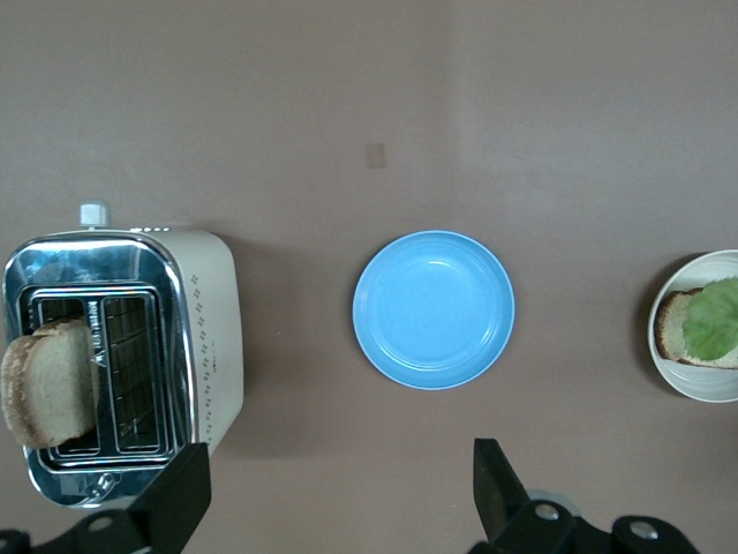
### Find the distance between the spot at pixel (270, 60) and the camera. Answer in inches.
Approximately 21 inches.

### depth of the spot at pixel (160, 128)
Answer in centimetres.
Its depth is about 53 centimetres.

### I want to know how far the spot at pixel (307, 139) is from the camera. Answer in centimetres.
Estimated at 54 centimetres.

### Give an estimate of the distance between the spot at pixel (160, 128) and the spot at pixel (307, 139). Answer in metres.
approx 0.18 metres

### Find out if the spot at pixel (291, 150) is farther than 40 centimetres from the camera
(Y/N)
Y

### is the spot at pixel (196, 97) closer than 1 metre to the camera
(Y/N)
Y

